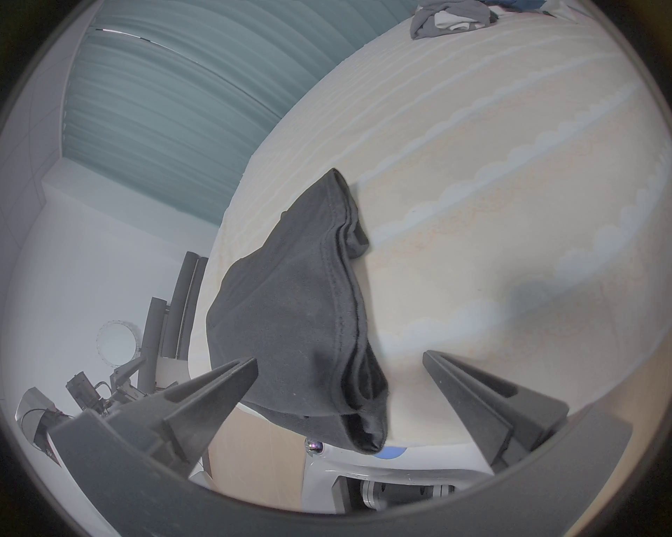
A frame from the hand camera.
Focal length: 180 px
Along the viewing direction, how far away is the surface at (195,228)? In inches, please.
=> roughly 74.5 in
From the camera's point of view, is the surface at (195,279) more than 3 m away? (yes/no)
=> no
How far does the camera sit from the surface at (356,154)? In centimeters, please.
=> roughly 19.5 cm
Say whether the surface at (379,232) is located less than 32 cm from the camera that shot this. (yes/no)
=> yes
